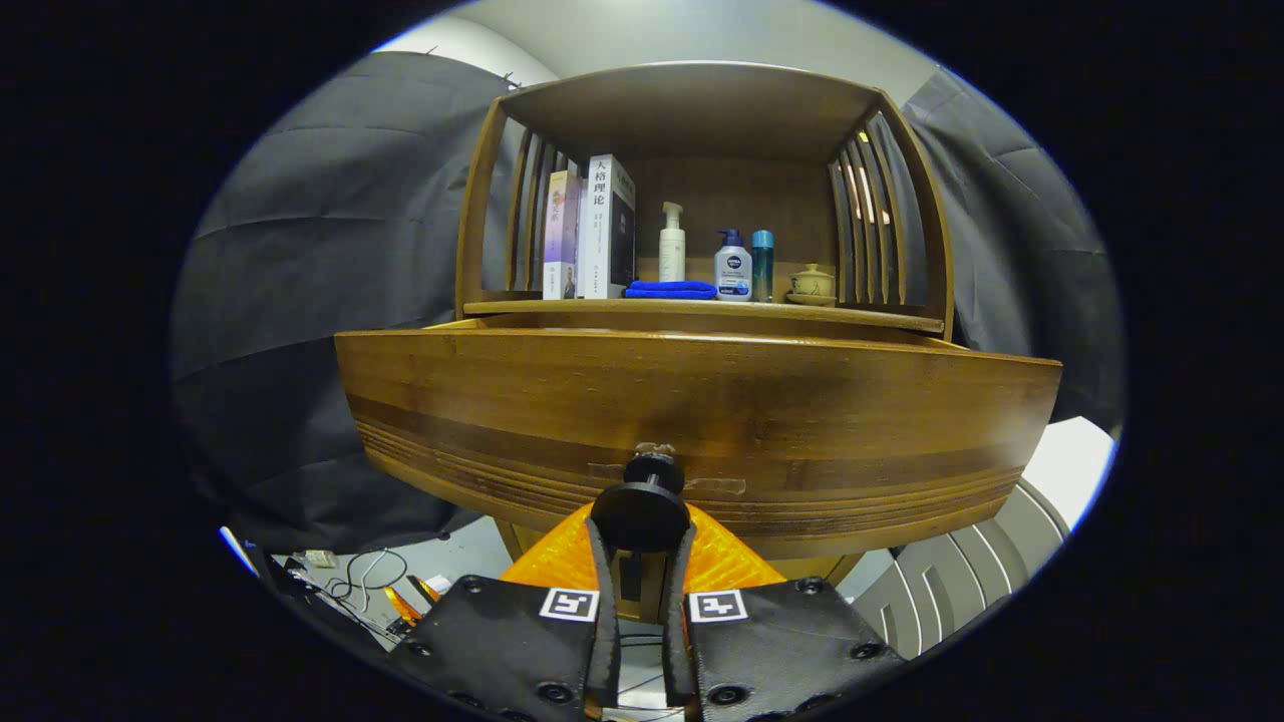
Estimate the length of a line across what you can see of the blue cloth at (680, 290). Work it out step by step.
Actual size ≈ 13.3 cm
Opposite edges: (625, 290), (715, 290)
Size in the image = 715 - 625 = 90 px
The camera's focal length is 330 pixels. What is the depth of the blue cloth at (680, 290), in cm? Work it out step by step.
Depth = focal length * actual size / size in the image = 330 * 13.3 / 90 = 48.8 cm
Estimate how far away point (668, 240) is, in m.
0.500
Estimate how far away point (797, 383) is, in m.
0.143
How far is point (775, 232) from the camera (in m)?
0.554
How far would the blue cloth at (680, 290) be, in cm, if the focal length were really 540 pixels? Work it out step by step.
Depth = focal length * actual size / size in the image = 540 * 13.3 / 90 = 79.8 cm
